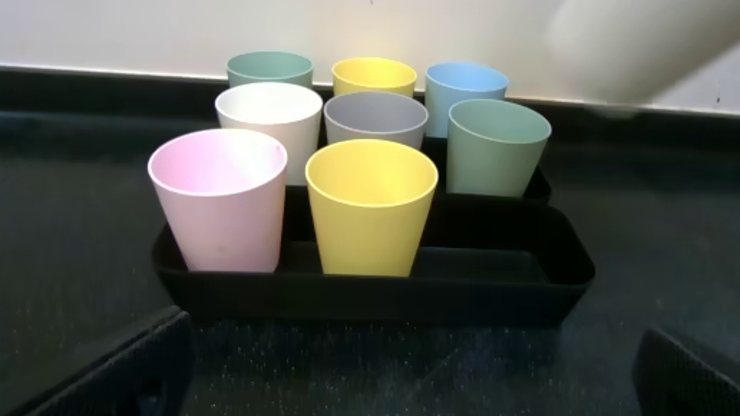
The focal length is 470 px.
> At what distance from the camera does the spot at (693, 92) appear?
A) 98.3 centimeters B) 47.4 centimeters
B) 47.4 centimeters
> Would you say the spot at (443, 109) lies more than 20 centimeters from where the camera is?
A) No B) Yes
B) Yes
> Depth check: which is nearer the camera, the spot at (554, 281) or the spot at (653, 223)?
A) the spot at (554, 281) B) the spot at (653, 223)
A) the spot at (554, 281)
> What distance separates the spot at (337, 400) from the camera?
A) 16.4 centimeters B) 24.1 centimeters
B) 24.1 centimeters
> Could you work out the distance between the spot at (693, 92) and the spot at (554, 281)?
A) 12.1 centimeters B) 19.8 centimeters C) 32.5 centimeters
C) 32.5 centimeters
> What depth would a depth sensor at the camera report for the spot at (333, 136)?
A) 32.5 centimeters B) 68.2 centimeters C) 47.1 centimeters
A) 32.5 centimeters
